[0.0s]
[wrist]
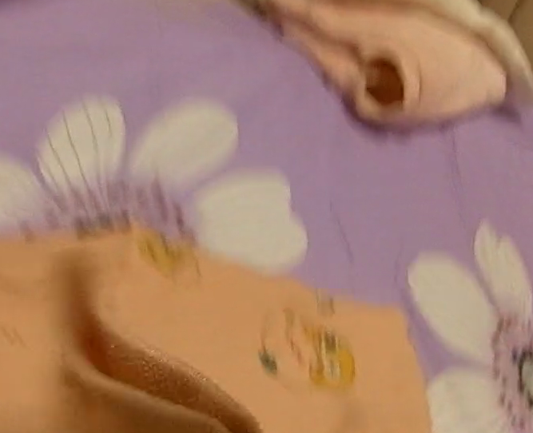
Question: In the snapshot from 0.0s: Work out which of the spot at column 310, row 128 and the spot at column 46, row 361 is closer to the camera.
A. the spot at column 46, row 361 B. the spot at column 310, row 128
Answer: A.

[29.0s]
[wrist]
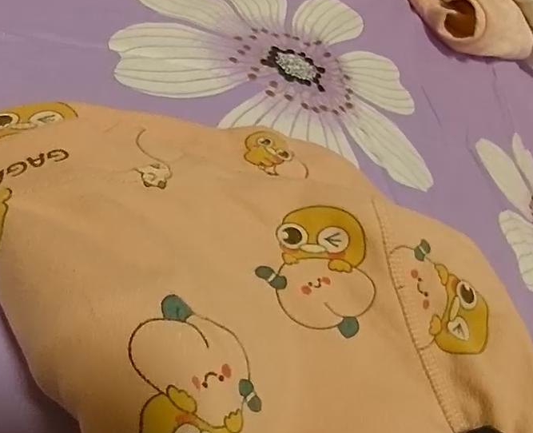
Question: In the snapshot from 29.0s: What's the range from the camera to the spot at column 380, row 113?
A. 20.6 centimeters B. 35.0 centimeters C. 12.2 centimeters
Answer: B.

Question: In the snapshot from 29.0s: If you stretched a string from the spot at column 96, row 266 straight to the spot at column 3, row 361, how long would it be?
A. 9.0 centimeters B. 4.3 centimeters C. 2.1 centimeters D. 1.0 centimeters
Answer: B.

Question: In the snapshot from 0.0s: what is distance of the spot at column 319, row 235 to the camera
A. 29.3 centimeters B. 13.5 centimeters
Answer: A.

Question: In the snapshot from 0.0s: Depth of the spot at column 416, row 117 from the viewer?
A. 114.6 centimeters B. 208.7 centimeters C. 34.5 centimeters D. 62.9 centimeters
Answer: C.

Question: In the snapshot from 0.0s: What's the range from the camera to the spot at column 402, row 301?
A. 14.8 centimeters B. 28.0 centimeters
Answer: B.

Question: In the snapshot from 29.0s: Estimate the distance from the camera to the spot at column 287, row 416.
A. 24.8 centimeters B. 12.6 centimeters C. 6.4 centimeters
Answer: B.

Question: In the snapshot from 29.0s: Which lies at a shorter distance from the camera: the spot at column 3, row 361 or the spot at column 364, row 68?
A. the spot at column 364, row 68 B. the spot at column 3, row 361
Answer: B.

